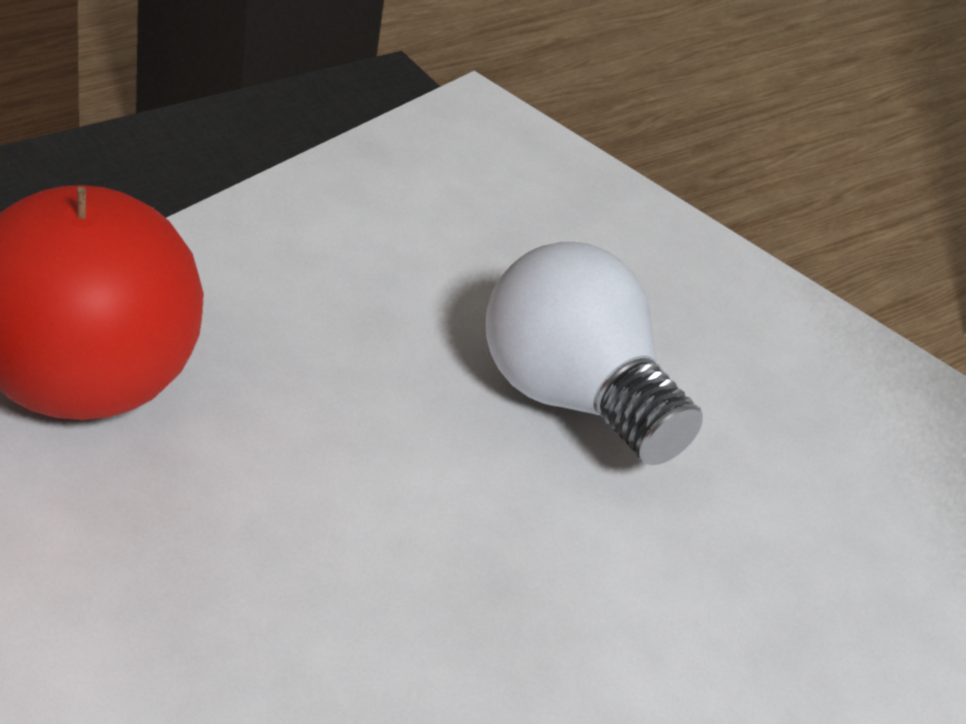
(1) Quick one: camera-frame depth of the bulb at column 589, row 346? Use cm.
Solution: Roughly 51.7 cm.
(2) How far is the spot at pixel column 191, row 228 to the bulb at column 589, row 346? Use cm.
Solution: Roughly 17.0 cm.
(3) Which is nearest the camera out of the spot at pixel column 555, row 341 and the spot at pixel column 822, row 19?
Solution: The spot at pixel column 555, row 341.
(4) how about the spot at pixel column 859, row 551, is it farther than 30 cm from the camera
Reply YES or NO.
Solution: YES.
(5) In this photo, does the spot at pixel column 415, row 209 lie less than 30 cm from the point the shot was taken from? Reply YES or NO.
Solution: NO.
